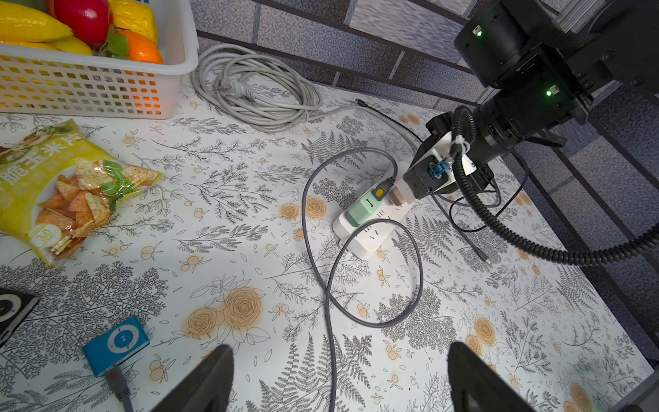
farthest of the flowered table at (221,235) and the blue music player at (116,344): The flowered table
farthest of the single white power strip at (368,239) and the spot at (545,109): The single white power strip at (368,239)
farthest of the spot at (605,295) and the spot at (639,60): The spot at (605,295)
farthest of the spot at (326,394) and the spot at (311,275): The spot at (311,275)
